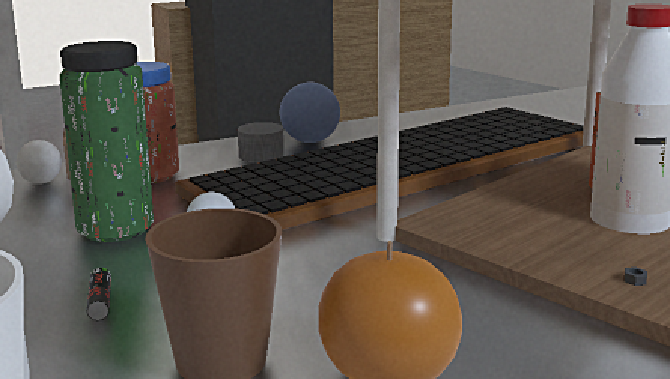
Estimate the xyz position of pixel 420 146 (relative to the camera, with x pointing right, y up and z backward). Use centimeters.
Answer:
(8.5, 4.3, -80.3)

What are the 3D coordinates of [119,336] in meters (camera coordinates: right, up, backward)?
(-0.133, -0.091, -0.486)

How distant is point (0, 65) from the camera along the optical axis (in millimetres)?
2234

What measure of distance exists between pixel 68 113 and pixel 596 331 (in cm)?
39.6

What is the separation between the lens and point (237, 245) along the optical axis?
0.471 meters

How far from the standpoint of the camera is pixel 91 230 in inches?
24.11

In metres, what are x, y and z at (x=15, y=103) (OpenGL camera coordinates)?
(-0.956, 0.257, -2.287)

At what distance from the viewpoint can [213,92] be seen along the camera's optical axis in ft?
6.276

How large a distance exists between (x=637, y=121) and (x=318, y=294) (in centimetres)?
25.7

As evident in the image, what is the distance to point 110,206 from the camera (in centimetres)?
60.4

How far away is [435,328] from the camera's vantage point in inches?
15.96

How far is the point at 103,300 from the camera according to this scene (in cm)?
50.2

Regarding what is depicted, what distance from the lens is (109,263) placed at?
0.583 meters

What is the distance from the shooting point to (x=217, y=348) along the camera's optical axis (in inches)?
16.75
